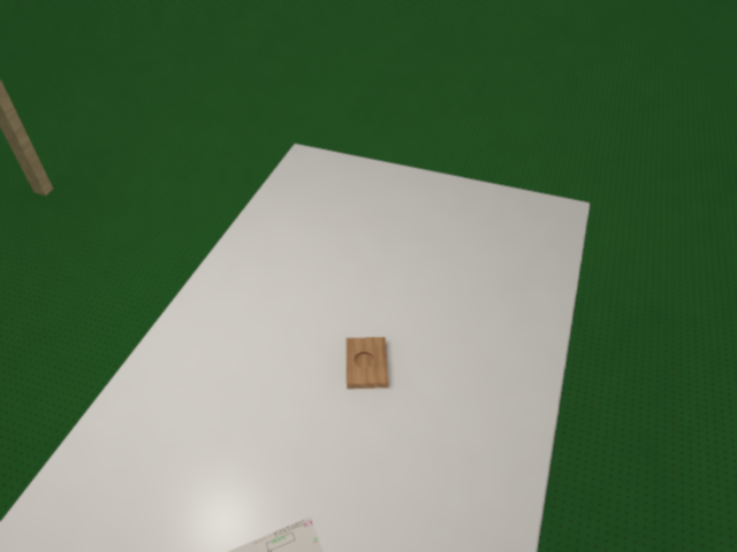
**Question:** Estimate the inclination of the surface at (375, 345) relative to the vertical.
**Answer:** About 90°

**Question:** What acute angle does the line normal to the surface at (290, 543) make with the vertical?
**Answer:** About 0°

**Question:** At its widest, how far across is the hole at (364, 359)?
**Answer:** About 2.8 cm

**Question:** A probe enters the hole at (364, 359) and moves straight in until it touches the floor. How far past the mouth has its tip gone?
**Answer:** About 0.6 cm

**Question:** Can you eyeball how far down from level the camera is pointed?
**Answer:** About 46°

